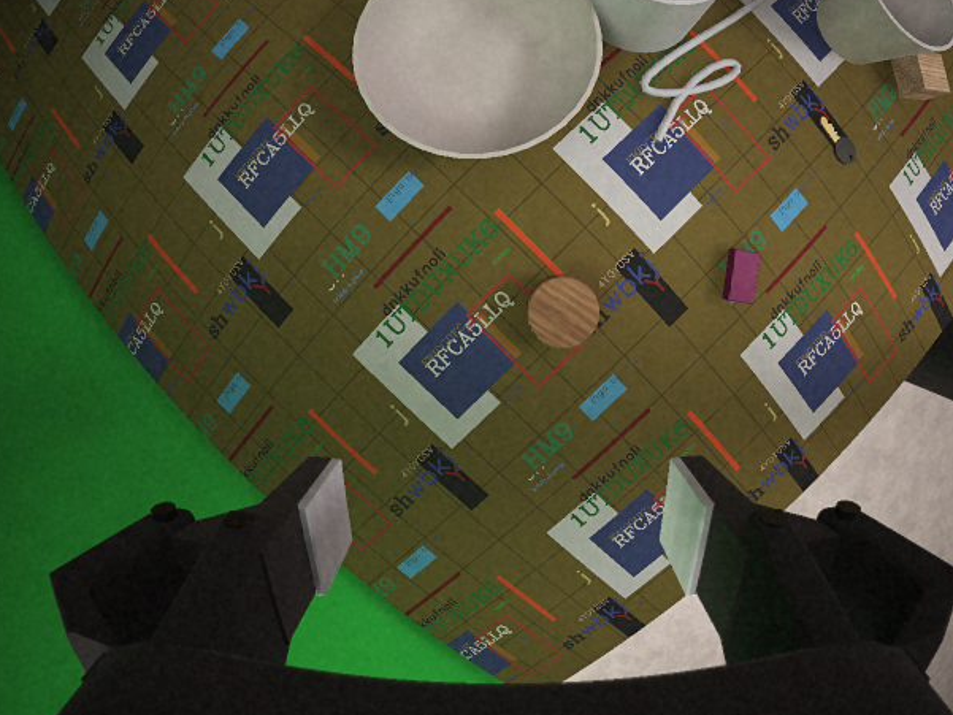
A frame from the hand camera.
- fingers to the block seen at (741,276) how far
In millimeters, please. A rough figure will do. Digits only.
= 277
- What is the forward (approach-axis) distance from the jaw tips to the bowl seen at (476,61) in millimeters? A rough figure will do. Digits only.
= 239
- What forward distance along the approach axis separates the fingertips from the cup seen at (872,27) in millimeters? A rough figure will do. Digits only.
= 177
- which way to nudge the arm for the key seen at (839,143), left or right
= right
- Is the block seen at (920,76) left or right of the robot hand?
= right
